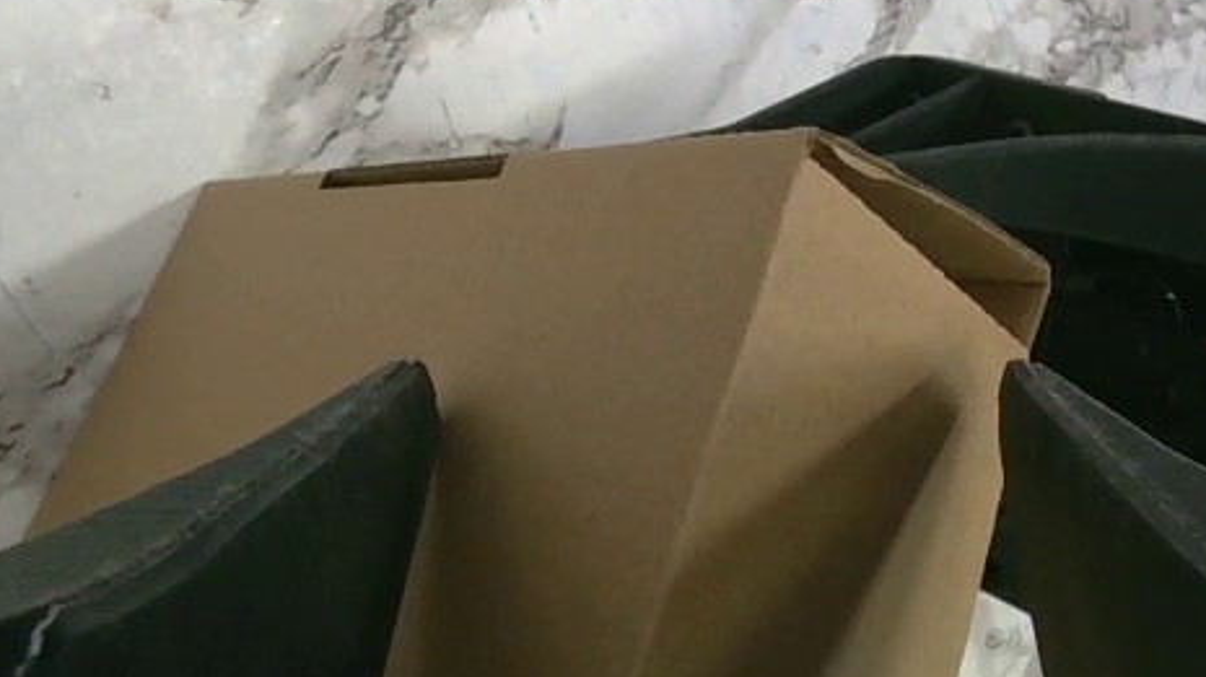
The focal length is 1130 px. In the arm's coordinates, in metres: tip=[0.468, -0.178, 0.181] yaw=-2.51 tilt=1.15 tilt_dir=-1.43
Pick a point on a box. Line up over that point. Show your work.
Box: pixel (714, 322)
Going straight down, the gripper lands at: (713, 386)
Error right in the picture ≈ -0.015 m
Error up in the picture ≈ 0.008 m
Picture right, in the arm's axes = (cos(yaw), sin(yaw)) = (cos(-2.51), sin(-2.51)) = (-0.807, -0.590)
Picture up, in the arm's axes = (-sin(yaw), cos(yaw)) = (0.590, -0.807)
Move = error right × picture right + error up × picture up = -0.015 × (-0.807, -0.590) + 0.008 × (0.590, -0.807) = (0.017, 0.002) m
Target = tip + move = (0.468, -0.178) + (0.017, 0.002) = (0.485, -0.176) m
Length of the move = √(0.017² + 0.002²) = 0.017 m
Lined up to begin with (within 0.02 m)? 0.017 < 0.02, so yes
